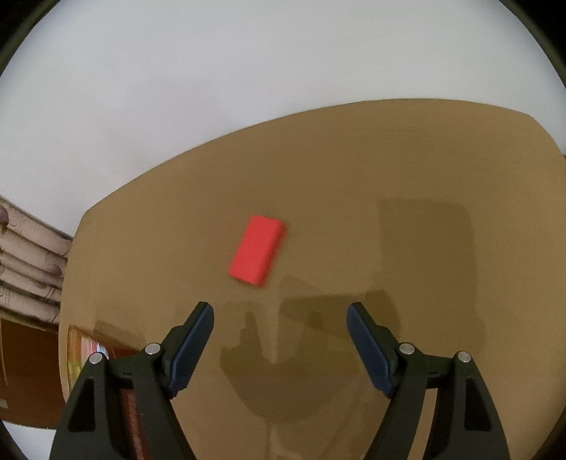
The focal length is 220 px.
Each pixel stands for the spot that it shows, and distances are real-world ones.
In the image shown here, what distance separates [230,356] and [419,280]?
0.23 metres

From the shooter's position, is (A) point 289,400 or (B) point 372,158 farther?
(B) point 372,158

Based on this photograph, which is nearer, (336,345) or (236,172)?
(336,345)

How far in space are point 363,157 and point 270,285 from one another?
0.21 meters

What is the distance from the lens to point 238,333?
23.6cm

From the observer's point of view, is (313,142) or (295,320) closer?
(295,320)

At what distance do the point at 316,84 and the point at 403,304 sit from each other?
13.36 inches

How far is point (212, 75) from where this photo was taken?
25.6 cm

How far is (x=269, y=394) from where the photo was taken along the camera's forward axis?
7.73 inches

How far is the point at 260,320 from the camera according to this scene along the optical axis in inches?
9.28

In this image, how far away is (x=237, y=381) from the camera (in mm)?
211

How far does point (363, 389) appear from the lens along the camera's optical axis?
17.3 cm

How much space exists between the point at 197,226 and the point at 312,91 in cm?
28.8

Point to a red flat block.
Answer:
(257, 250)

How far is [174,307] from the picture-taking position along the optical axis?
0.899 ft

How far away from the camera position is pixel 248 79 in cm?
27.1

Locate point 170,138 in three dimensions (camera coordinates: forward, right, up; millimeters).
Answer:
(358, -223, 207)

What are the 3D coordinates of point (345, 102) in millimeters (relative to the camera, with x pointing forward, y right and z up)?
(308, 108, 241)
